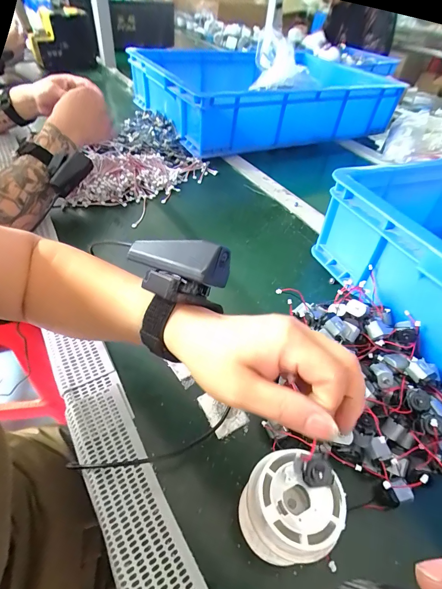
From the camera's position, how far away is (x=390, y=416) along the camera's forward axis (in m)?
0.282

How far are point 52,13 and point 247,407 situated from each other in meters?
1.372

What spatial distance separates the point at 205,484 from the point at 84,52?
1.348 meters

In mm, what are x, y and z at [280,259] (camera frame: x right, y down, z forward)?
(92, -54, 492)

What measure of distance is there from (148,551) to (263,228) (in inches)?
17.55

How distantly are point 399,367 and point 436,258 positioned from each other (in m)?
0.110

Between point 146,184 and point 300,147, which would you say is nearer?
point 146,184

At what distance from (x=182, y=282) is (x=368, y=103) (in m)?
0.821

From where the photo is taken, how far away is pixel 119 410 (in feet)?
1.034

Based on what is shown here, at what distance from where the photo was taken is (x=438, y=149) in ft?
2.204

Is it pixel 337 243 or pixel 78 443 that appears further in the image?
pixel 337 243

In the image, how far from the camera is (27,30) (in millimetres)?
1040

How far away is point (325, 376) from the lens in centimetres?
17.0

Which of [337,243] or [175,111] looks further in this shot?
[175,111]

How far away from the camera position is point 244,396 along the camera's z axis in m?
0.173

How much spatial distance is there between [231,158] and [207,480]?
0.602 meters

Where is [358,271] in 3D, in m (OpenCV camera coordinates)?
(0.170, -0.029, 0.394)

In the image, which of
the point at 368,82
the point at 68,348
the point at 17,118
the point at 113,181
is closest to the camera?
the point at 68,348

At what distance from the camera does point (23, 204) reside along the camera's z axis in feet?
1.481

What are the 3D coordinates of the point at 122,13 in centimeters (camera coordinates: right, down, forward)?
(-42.4, -121.2, 136.8)

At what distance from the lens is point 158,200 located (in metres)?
0.574

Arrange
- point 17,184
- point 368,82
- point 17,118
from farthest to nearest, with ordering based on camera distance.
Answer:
point 368,82, point 17,118, point 17,184

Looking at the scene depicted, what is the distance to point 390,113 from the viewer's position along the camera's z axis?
2.646 ft
